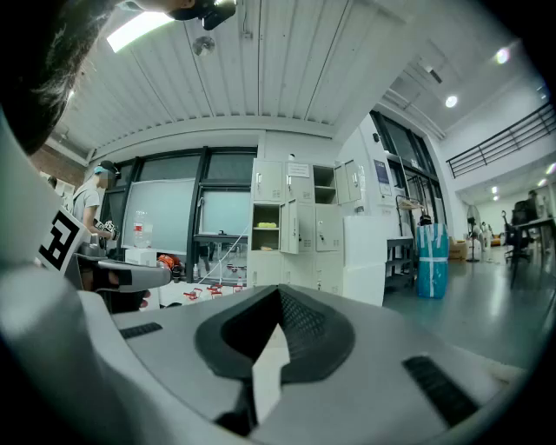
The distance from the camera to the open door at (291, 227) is 39.6in.
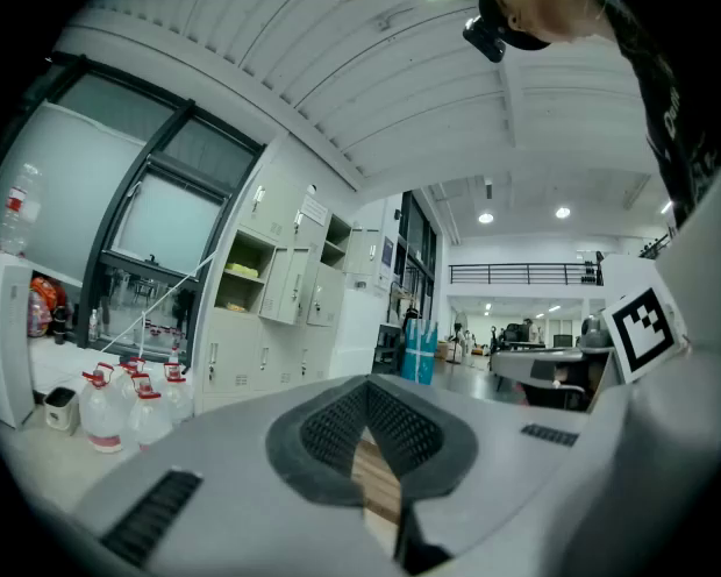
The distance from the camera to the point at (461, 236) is 257.0in.
